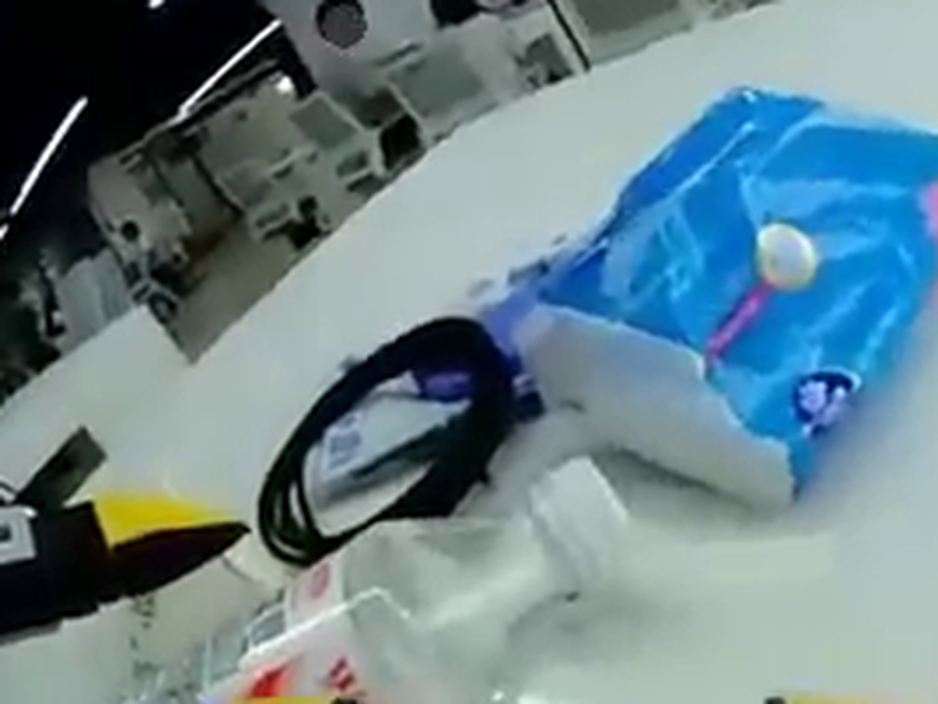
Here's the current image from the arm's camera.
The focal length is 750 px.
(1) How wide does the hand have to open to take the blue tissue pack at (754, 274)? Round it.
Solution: 9cm
